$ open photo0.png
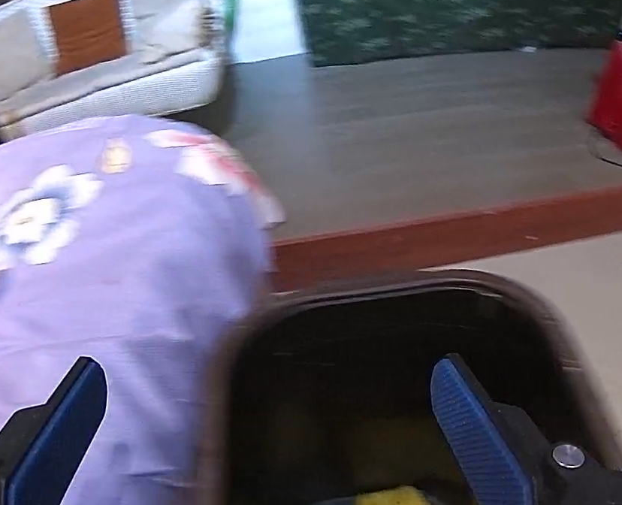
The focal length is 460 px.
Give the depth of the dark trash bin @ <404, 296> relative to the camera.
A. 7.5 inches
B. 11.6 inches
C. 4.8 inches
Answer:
B
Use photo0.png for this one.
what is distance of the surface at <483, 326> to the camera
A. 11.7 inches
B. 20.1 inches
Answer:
A
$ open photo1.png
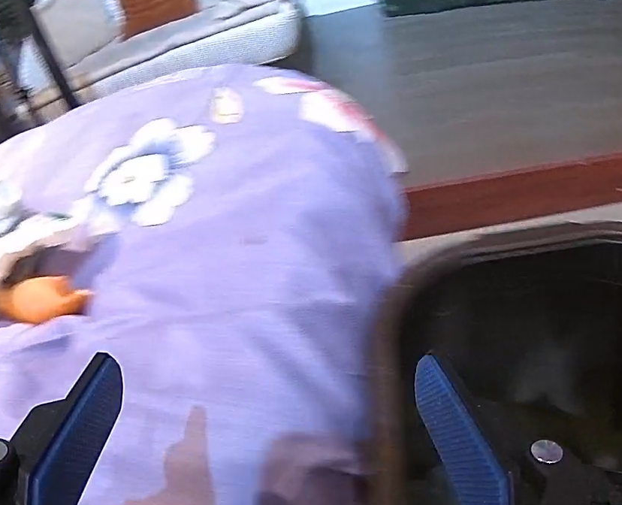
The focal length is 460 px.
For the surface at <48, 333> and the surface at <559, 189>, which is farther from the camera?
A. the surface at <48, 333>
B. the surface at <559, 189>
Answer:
B
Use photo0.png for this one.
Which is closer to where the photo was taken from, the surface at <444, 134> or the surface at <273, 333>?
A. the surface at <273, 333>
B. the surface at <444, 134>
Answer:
A
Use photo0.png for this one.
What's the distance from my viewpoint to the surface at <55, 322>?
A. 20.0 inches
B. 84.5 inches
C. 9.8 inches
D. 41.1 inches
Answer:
C
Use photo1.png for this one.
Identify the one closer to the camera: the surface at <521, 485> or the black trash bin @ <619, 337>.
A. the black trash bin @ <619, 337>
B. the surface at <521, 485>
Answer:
B
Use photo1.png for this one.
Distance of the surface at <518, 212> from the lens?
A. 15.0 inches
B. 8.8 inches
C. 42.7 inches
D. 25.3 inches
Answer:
C
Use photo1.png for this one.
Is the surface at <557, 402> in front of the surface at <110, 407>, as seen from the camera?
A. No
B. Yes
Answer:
A
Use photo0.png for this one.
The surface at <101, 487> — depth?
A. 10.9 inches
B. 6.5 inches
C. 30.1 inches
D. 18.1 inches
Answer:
B
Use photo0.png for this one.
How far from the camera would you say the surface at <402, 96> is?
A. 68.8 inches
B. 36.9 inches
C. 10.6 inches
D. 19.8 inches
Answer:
A
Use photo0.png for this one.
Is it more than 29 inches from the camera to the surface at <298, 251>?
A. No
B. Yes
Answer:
B
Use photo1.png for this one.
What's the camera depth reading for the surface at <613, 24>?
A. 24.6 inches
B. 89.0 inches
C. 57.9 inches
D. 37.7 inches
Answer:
C
